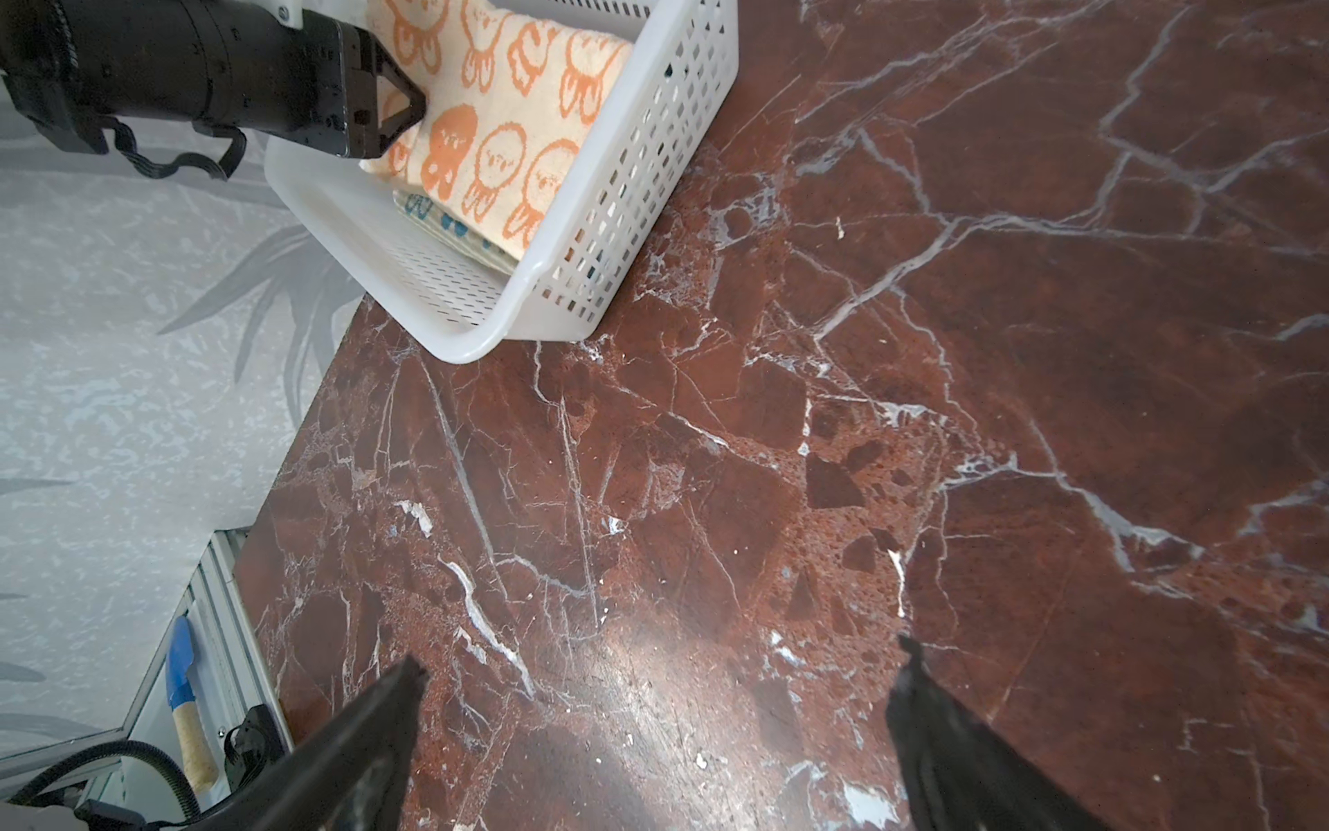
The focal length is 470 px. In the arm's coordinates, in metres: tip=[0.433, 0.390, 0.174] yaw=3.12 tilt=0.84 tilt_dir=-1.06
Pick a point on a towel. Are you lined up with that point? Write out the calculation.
Towel: pixel (514, 76)
Spot straight below the gripper: (804, 596)
Gap right in the picture ≈ -0.150 m
Gap up in the picture ≈ 0.309 m
Picture right, in the arm's axes = (cos(yaw), sin(yaw)) = (cos(3.12), sin(3.12)) = (-1.000, 0.022)
Picture up, in the arm's axes = (-sin(yaw), cos(yaw)) = (-0.022, -1.000)
Move = gap right × picture right + gap up × picture up = -0.150 × (-1.000, 0.022) + 0.309 × (-0.022, -1.000) = (0.143, -0.312) m
Target = tip + move = (0.433, 0.390) + (0.143, -0.312) = (0.576, 0.078) m
Distance to move = √(0.143² + (-0.312)²) = 0.343 m
Lined up (within 0.02 m)? 0.343 ≥ 0.02, so no
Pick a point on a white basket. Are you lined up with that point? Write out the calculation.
White basket: pixel (329, 206)
Spot straight below the gripper: (804, 596)
Gap right in the picture ≈ -0.302 m
Gap up in the picture ≈ 0.253 m
Picture right, in the arm's axes = (cos(yaw), sin(yaw)) = (cos(3.12), sin(3.12)) = (-1.000, 0.022)
Picture up, in the arm's axes = (-sin(yaw), cos(yaw)) = (-0.022, -1.000)
Move = gap right × picture right + gap up × picture up = -0.302 × (-1.000, 0.022) + 0.253 × (-0.022, -1.000) = (0.296, -0.260) m
Target = tip + move = (0.433, 0.390) + (0.296, -0.260) = (0.729, 0.130) m
Distance to move = √(0.296² + (-0.260)²) = 0.394 m
Lined up (within 0.02 m)? 0.394 ≥ 0.02, so no
